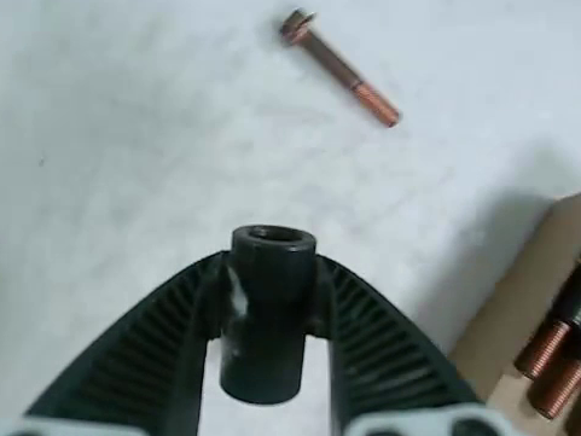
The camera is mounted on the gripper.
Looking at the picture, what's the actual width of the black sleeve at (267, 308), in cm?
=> 1.9 centimeters
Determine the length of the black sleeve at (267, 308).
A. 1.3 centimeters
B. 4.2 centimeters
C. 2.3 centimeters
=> B.
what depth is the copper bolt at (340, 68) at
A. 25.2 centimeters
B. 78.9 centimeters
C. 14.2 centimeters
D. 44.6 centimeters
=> A.
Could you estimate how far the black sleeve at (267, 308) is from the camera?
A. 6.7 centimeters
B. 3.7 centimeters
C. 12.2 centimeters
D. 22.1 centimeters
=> C.
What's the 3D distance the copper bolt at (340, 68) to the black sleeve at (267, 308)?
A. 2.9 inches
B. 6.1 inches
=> B.
